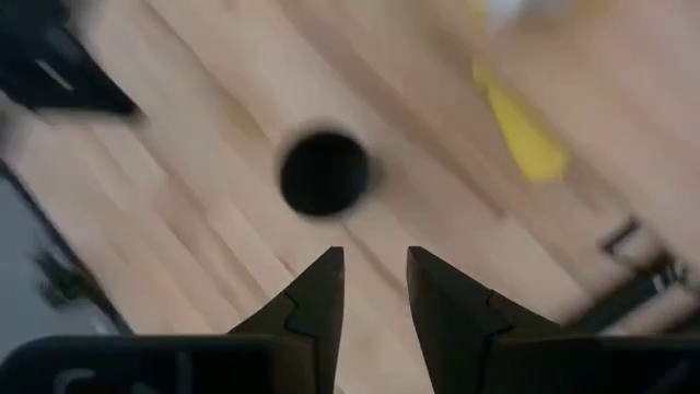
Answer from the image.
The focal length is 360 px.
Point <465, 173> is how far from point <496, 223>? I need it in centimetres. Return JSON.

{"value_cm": 6.2}

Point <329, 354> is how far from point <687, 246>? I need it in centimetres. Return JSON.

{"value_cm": 40.7}

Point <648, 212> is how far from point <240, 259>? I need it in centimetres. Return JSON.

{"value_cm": 44.3}

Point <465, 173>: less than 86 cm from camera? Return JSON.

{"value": true}

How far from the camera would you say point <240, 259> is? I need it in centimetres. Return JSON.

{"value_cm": 44.8}

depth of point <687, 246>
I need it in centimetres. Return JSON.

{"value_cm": 32.7}

